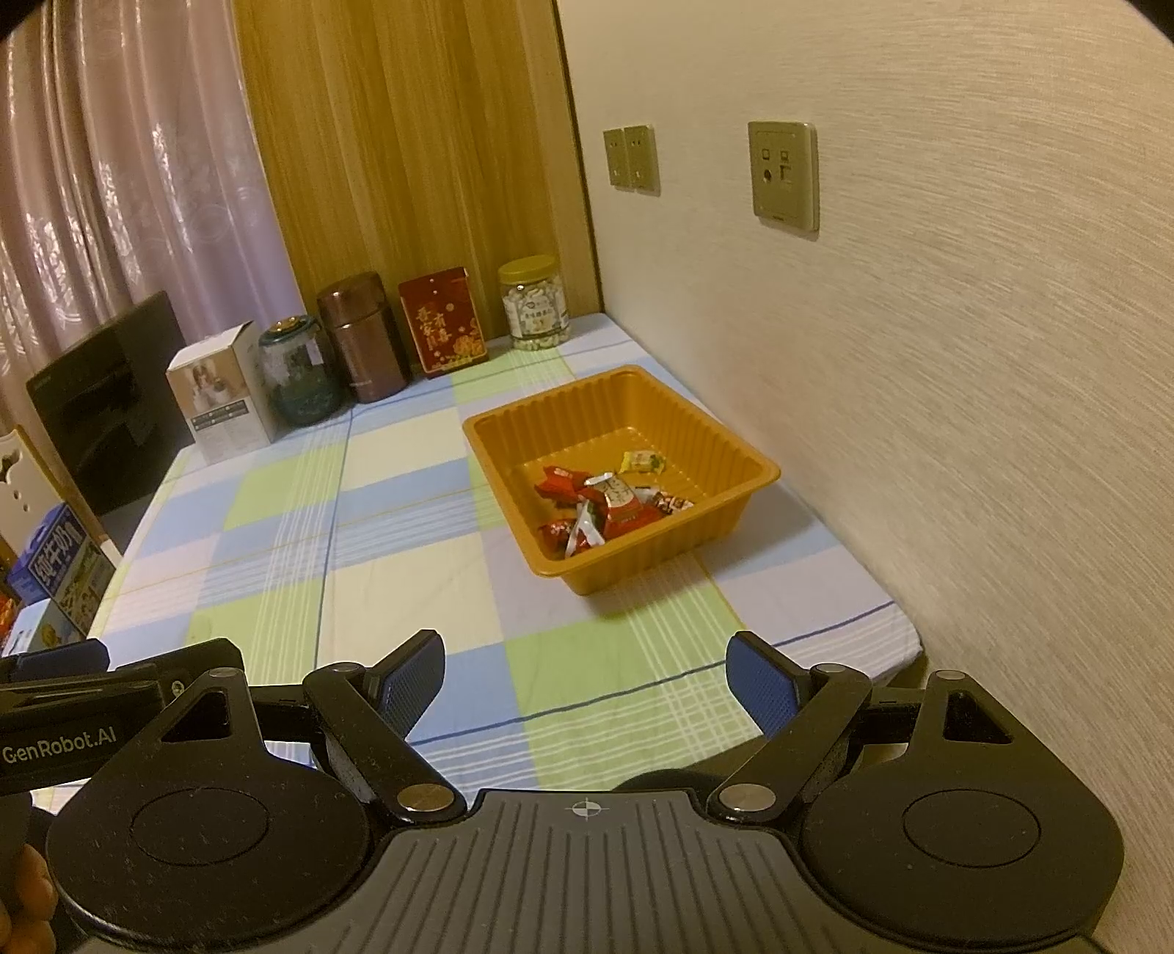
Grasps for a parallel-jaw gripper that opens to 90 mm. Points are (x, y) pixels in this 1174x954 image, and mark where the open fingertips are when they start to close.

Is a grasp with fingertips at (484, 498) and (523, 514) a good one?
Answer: No

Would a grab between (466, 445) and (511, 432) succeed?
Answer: No

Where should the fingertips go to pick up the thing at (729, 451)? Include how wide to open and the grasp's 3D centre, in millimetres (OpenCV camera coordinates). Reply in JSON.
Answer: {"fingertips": [[476, 514], [530, 498]], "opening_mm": 52, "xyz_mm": [-70, -3, 502]}

